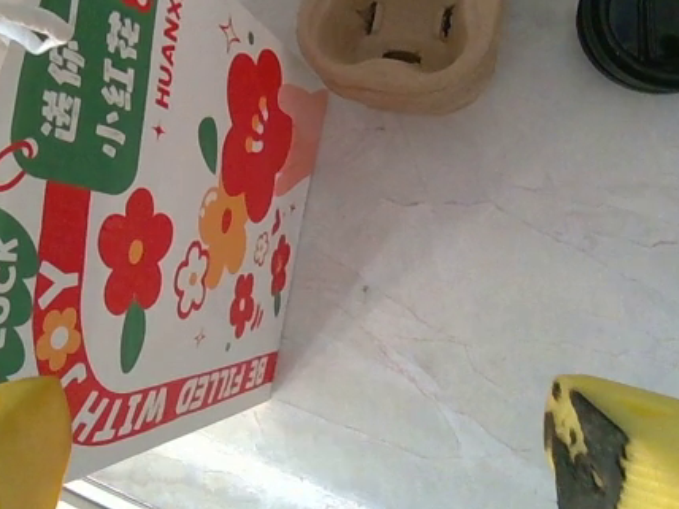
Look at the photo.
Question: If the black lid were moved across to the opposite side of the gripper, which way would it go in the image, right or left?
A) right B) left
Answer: B

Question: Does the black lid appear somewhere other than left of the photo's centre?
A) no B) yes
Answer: B

